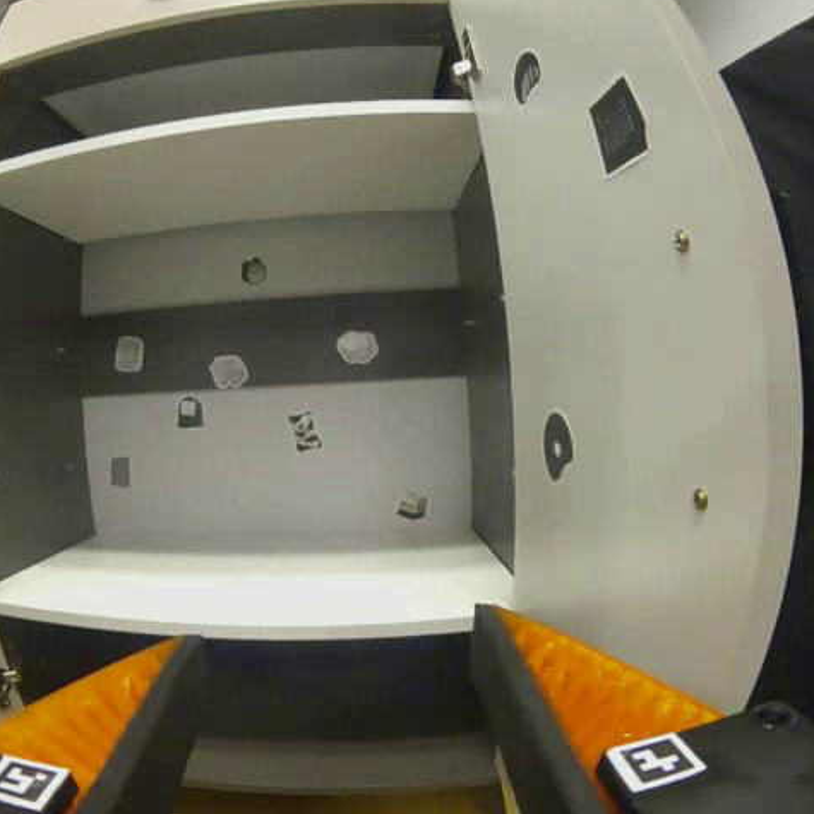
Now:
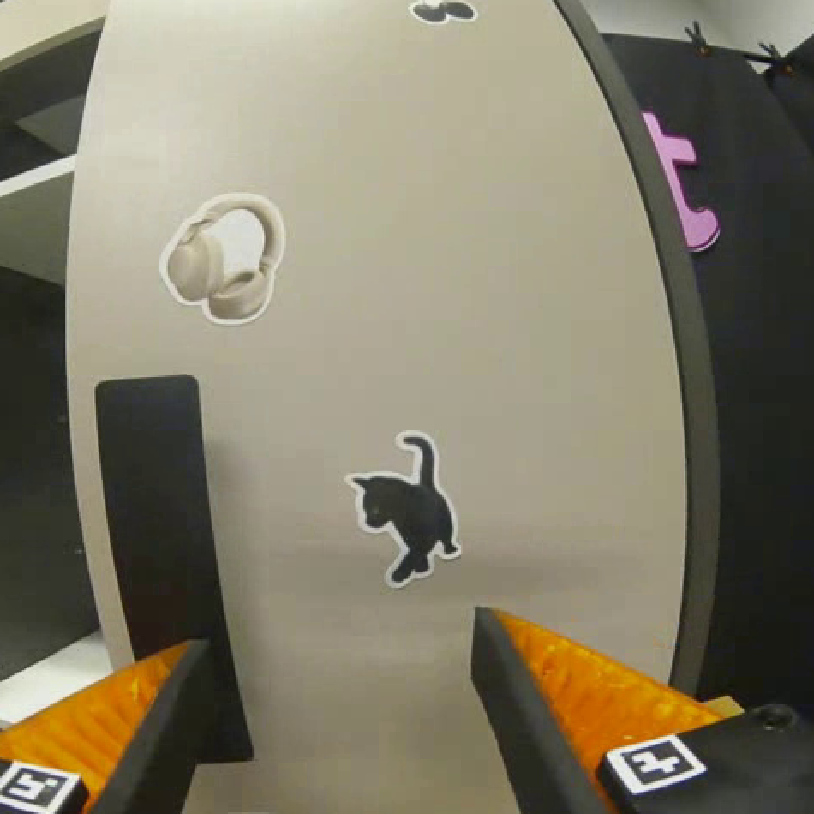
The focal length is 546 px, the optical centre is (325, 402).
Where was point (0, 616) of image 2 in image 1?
[11, 515]
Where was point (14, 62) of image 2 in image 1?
[55, 52]
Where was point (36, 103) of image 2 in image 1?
[63, 85]
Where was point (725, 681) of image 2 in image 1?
hidden
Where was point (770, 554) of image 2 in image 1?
hidden
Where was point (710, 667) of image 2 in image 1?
hidden
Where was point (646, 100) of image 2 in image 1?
hidden
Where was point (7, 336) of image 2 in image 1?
[26, 276]
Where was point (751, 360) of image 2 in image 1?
hidden
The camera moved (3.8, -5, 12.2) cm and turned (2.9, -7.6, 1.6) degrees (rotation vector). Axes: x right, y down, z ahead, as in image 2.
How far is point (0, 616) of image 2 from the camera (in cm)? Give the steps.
In image 1: (11, 515)
Lens distortion: too large to triangulate
Estimated depth ~ 39.0 cm
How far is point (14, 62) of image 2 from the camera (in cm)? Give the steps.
In image 1: (55, 52)
Lens distortion: too large to triangulate
Estimated depth ~ 31.0 cm
